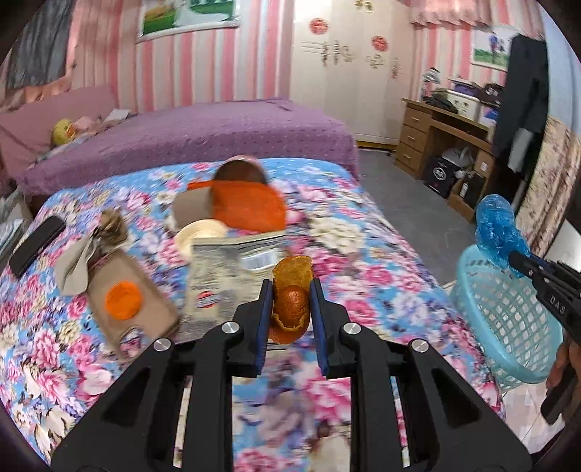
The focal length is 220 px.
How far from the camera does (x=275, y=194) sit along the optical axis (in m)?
0.26

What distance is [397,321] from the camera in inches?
6.89

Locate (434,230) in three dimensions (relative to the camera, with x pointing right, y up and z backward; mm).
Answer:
(899, 3, -1200)

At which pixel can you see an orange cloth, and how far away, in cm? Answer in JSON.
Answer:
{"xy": [251, 207], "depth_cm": 27.3}

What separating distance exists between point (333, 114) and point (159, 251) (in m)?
2.46

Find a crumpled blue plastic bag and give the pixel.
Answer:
(498, 228)

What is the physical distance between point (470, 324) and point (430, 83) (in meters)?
2.73

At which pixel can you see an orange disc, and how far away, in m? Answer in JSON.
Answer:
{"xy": [124, 300], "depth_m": 0.163}

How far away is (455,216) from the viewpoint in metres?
1.36

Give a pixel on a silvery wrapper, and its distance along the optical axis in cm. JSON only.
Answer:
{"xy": [225, 280], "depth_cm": 18.5}

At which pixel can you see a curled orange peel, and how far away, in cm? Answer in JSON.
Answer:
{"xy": [293, 309], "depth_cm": 10.6}

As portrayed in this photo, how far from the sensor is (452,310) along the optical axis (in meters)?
0.18

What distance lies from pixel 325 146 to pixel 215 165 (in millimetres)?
711

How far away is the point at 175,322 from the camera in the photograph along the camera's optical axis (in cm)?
16.2

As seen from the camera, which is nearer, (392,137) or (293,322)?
(293,322)

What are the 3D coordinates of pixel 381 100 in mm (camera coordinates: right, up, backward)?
(1083, 1556, -2195)

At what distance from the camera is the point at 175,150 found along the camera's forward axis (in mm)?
836

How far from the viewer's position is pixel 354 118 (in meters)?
2.29

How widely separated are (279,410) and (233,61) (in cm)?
302.1

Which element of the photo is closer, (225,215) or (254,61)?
(225,215)

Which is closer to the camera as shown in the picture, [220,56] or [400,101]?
[220,56]

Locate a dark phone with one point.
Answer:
(36, 245)

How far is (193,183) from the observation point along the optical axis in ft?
0.95
